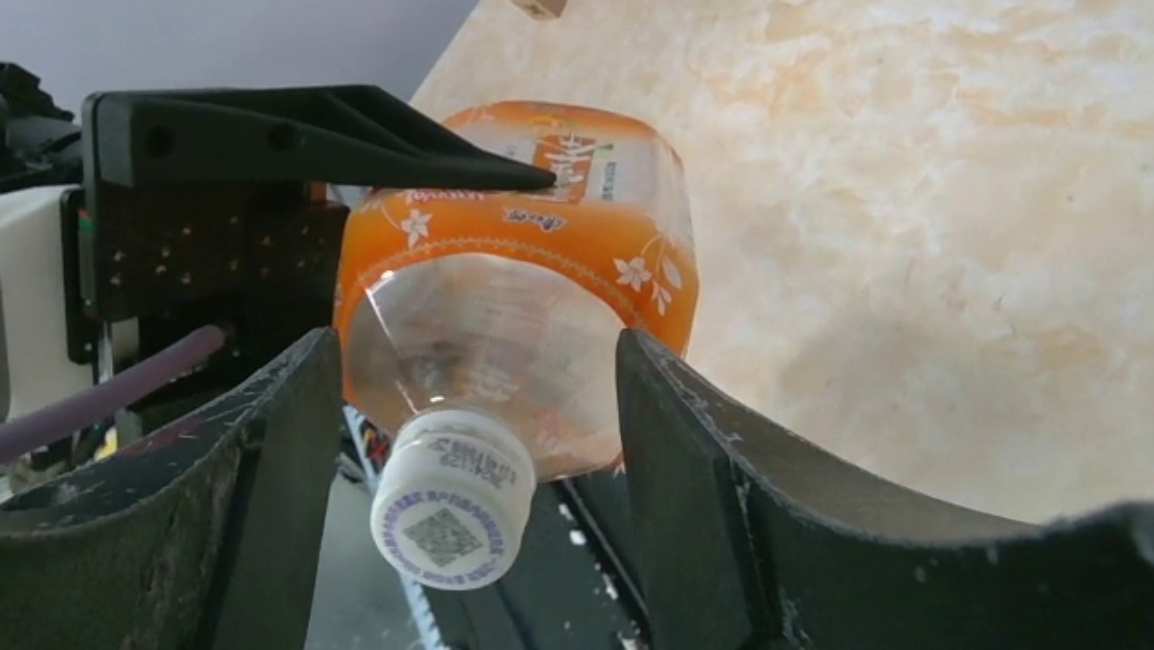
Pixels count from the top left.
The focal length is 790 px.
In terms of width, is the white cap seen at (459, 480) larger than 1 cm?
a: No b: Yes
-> b
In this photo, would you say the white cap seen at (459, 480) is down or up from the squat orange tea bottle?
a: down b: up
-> a
